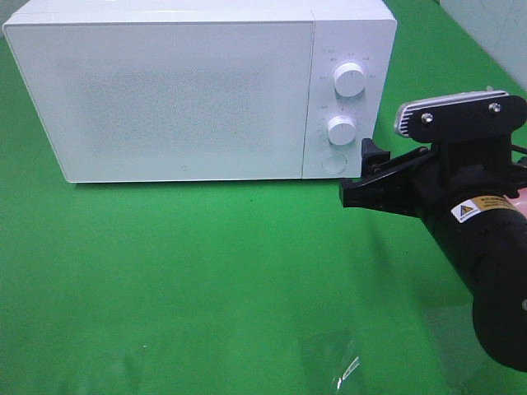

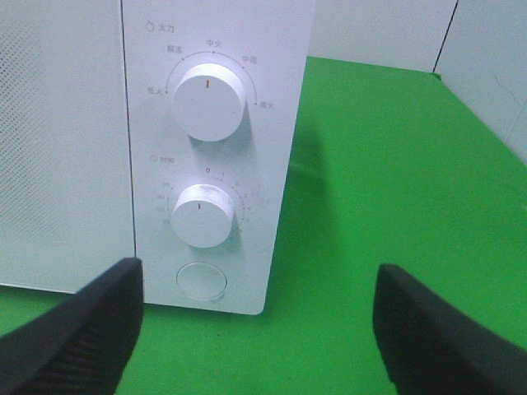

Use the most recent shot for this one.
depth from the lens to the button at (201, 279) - 0.285m.
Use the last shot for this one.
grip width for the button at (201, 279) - 0.035m.
